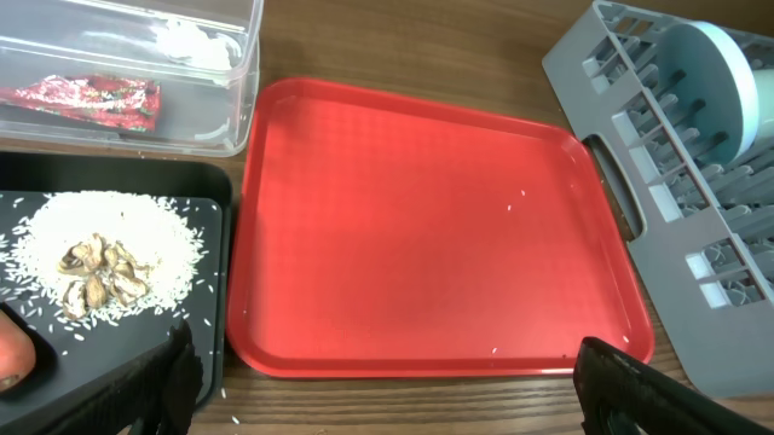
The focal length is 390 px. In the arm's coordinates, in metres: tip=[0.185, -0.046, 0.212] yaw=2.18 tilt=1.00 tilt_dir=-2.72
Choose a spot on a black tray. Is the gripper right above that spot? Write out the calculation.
Black tray: pixel (36, 174)
Spot straight below the gripper: (299, 409)
Error right in the image ≈ -0.213 m
Error up in the image ≈ 0.150 m
Image right, in the arm's axes = (cos(yaw), sin(yaw)) = (cos(2.18), sin(2.18)) = (-0.572, 0.820)
Image up, in the arm's axes = (-sin(yaw), cos(yaw)) = (-0.820, -0.572)
Move = error right × image right + error up × image up = -0.213 × (-0.572, 0.820) + 0.150 × (-0.820, -0.572) = (-0.001, -0.260) m
Goal = tip + move = (0.185, -0.046) + (-0.001, -0.260) = (0.184, -0.306) m
Length of the move = √((-0.001)² + (-0.260)²) = 0.260 m
Lined up (within 0.02 m)? 0.260 ≥ 0.02, so no
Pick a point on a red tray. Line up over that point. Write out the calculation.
Red tray: pixel (431, 261)
Spot straight below the gripper: (299, 409)
Error right in the image ≈ 0.108 m
Error up in the image ≈ 0.131 m
Image right, in the arm's axes = (cos(yaw), sin(yaw)) = (cos(2.18), sin(2.18)) = (-0.572, 0.820)
Image up, in the arm's axes = (-sin(yaw), cos(yaw)) = (-0.820, -0.572)
Move = error right × image right + error up × image up = 0.108 × (-0.572, 0.820) + 0.131 × (-0.820, -0.572) = (-0.169, 0.014) m
Goal = tip + move = (0.185, -0.046) + (-0.169, 0.014) = (0.016, -0.032) m
Length of the move = √((-0.169)² + 0.014²) = 0.170 m
Lined up before moving (within 0.02 m)? 0.170 ≥ 0.02, so no
